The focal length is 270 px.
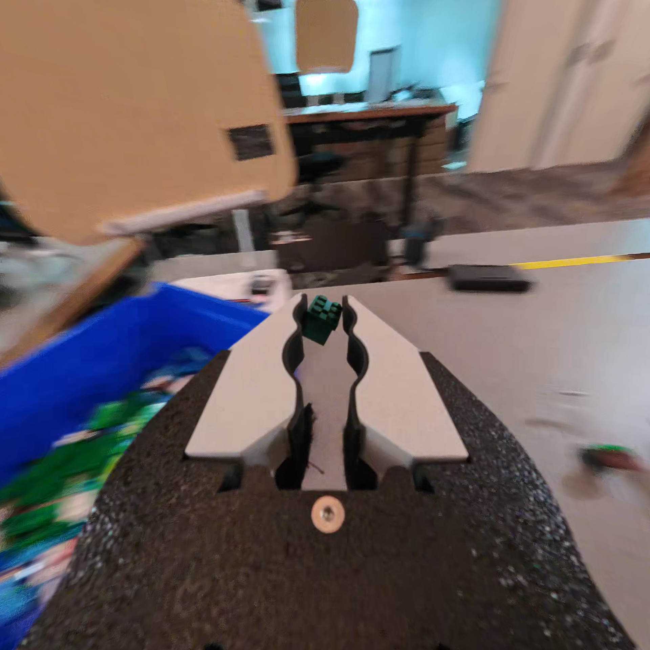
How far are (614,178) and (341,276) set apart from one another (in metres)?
4.542

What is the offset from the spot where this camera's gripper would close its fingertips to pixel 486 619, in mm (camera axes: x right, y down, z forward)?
(23, 57, -113)

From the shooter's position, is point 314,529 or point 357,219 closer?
point 314,529

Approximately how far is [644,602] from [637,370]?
0.836ft

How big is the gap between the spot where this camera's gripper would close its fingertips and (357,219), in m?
2.693

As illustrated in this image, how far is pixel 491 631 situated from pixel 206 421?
0.215ft

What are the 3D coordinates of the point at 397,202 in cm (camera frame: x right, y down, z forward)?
(78.9, -132.0, 295.0)

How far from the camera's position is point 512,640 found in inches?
1.47

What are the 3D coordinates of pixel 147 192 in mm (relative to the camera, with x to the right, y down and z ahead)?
(-222, -167, 342)

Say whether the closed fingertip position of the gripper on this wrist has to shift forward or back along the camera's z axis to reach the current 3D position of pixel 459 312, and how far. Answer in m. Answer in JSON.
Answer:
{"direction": "forward", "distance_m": 0.281}

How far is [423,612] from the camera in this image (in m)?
0.039

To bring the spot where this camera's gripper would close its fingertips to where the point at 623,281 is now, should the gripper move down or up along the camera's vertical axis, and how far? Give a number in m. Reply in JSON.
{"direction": "up", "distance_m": 0.060}

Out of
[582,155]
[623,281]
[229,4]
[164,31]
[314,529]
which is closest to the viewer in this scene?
[314,529]

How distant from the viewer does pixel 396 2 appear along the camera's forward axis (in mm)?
2678

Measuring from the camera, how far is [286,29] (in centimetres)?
265.9

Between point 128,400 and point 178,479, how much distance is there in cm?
33.9

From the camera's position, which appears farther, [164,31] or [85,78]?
[164,31]

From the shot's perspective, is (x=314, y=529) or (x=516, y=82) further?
(x=516, y=82)

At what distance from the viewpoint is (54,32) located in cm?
27.0

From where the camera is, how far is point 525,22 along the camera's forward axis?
283.9 centimetres

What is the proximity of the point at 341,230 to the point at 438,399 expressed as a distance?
54.4 centimetres

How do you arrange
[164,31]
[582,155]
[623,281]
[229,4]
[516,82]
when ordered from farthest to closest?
[582,155], [516,82], [623,281], [229,4], [164,31]

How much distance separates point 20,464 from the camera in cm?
26.0

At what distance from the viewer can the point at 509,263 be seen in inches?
21.17

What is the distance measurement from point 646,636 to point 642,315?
41.3 cm

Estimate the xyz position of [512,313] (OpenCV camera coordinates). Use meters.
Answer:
(0.291, -0.017, 0.424)

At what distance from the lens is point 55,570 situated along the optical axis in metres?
0.212
